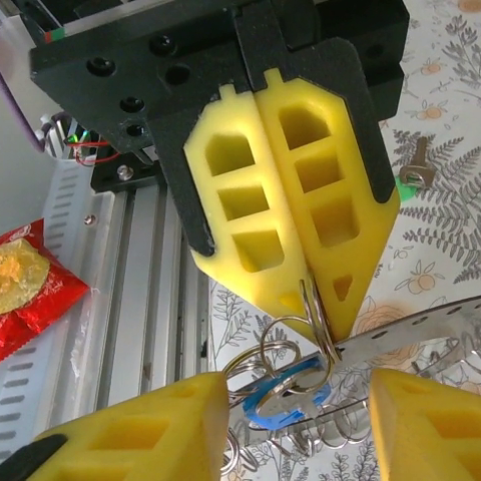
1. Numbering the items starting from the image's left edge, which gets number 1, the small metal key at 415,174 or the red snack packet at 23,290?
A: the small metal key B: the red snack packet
B
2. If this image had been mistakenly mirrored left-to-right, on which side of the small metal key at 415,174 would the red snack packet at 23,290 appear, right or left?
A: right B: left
A
